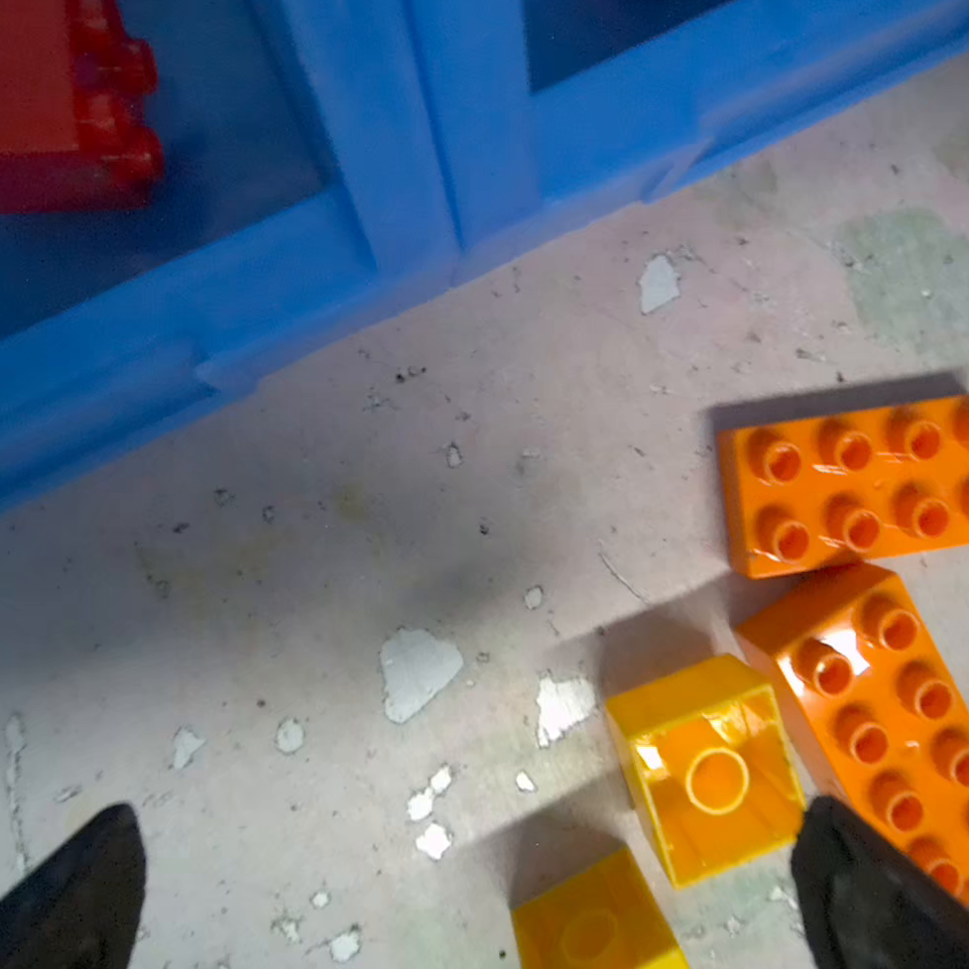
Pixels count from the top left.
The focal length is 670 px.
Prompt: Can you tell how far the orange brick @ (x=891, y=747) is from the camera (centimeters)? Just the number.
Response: 13.8

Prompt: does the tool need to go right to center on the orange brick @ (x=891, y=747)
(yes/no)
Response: Yes.

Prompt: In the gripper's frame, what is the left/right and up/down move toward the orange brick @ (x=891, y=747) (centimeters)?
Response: right 8.8; down 2.9

